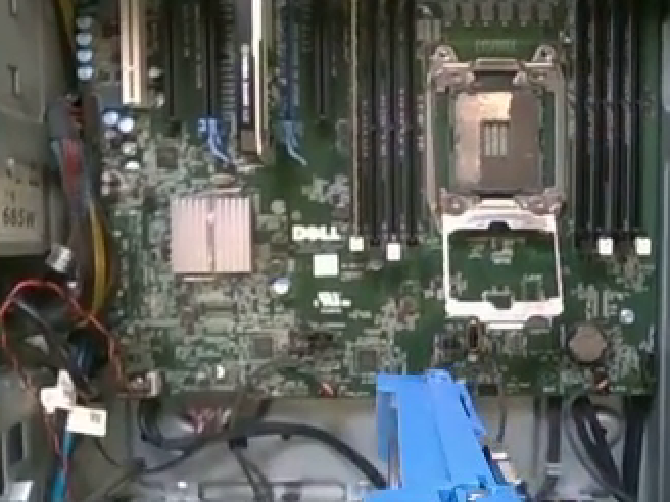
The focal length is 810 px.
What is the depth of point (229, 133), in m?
0.454
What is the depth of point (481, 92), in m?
0.452
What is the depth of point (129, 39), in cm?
43.8
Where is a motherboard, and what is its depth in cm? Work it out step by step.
Pixel: (370, 96)
Edge pixels: (93, 123), (657, 119)
Span in pixels = sqrt((657 - 93)**2 + (123 - 119)**2) = 564 px
Actual span ~ 31.6 cm
Distance from the camera = focal length * actual span / span in pixels = 810 * 31.6 / 564 = 45.4 cm
